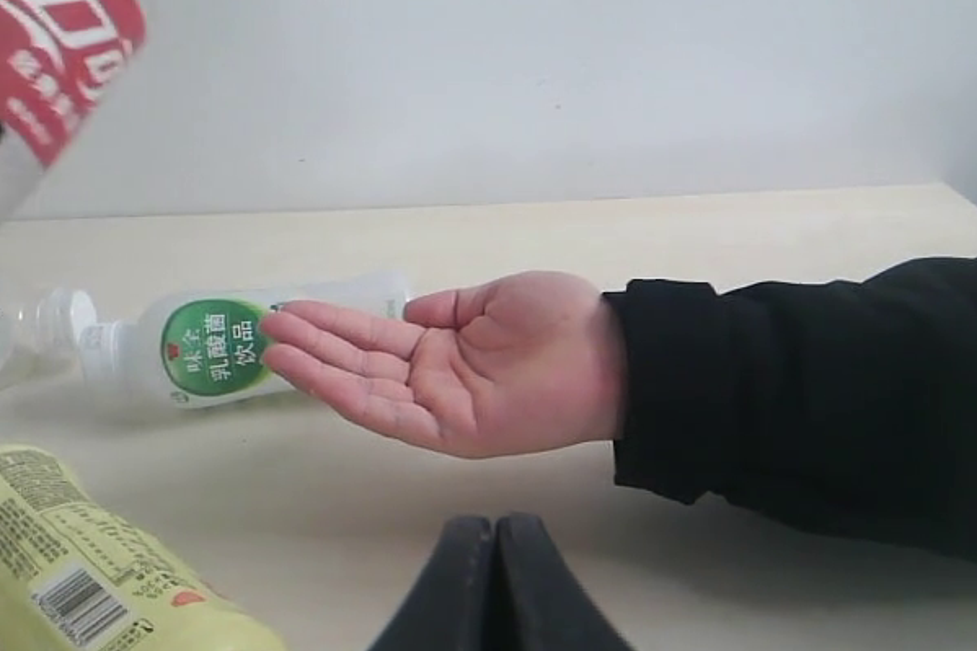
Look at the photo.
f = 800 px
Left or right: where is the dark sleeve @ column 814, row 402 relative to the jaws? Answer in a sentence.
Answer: To grasp the dark sleeve @ column 814, row 402, the jaws have to slide right.
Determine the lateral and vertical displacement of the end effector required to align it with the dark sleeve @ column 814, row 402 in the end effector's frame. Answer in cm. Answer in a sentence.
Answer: The alignment correction needed for the dark sleeve @ column 814, row 402 in the end effector's frame is 11.5 cm to the right and 4.1 cm down.
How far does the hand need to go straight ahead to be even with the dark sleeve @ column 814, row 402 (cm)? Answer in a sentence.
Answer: The approach depth from the fingertips to the dark sleeve @ column 814, row 402 is about 15.5 cm.
